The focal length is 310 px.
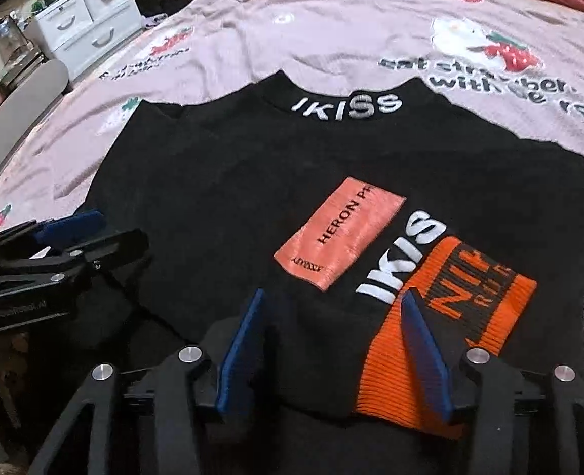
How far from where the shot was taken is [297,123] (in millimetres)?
237

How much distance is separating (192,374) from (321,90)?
0.271m

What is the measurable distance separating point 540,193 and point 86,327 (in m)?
0.301

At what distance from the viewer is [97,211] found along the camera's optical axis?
0.703 ft

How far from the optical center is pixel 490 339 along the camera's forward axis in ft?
0.328

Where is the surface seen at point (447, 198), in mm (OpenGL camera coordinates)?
(86, 21, -157)

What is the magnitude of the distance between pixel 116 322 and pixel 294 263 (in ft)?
0.408

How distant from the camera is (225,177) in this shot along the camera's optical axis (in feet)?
0.698

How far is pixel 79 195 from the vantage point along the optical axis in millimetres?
274

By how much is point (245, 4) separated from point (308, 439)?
2.149 feet

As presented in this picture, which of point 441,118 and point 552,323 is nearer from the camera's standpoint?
point 552,323

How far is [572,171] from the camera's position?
0.444 feet

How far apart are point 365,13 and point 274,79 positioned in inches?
9.25

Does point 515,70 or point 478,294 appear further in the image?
point 515,70

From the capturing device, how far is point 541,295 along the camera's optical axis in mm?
109

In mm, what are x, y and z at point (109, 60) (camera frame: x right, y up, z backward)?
(-524, 464, -642)

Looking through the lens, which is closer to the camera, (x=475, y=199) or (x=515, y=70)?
(x=475, y=199)

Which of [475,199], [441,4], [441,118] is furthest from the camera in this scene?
[441,4]

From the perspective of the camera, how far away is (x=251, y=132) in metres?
0.242

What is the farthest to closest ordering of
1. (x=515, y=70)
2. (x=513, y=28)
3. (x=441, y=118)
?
(x=513, y=28) → (x=515, y=70) → (x=441, y=118)

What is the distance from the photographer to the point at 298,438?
11.7 cm

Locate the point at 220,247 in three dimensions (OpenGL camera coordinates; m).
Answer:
(-0.042, -0.006, -0.176)

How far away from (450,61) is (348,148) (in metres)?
0.181
